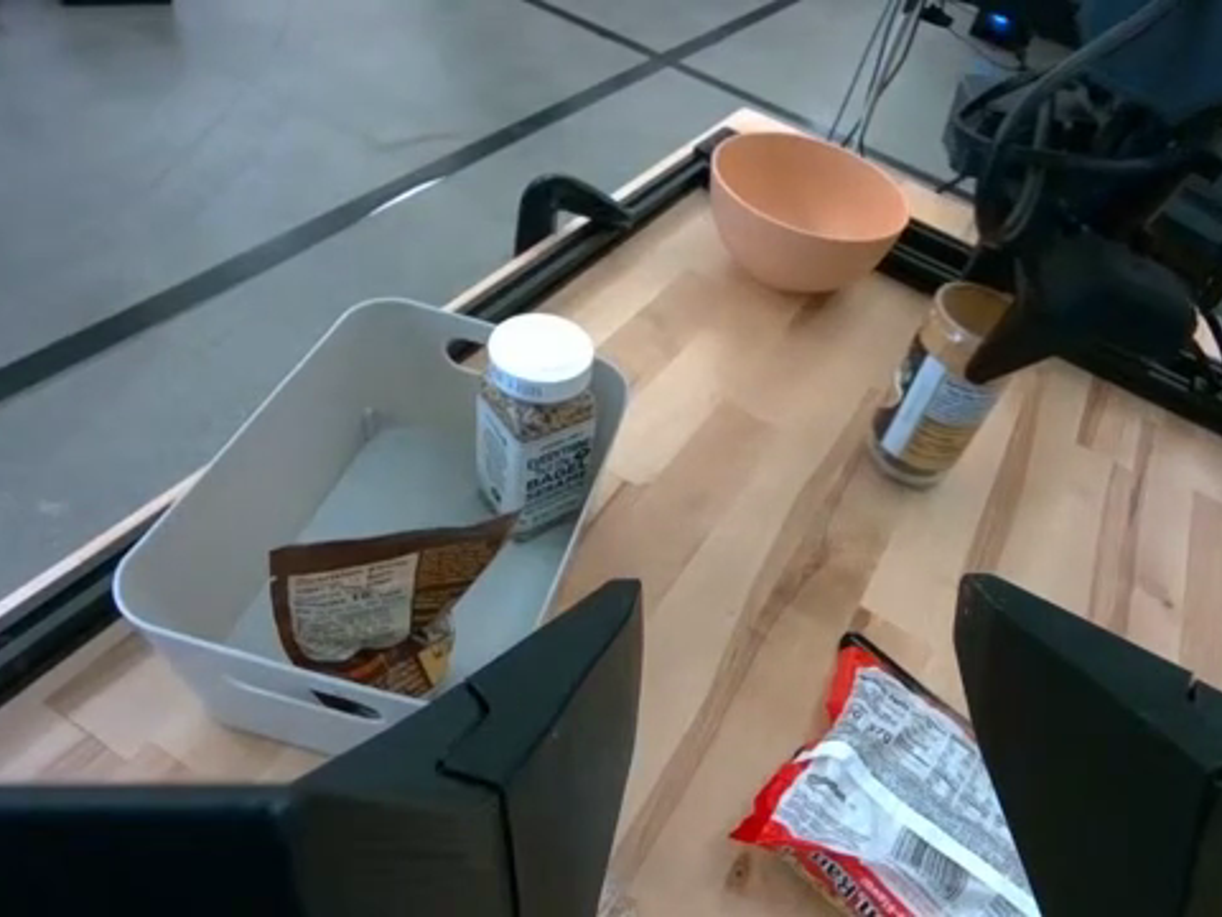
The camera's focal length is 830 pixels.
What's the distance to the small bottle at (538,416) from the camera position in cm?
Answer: It's roughly 35.6 cm from the lens.
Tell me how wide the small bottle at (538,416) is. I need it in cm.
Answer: Best guess: 5.3 cm.
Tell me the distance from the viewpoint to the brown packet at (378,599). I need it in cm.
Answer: 28.3 cm from the camera.
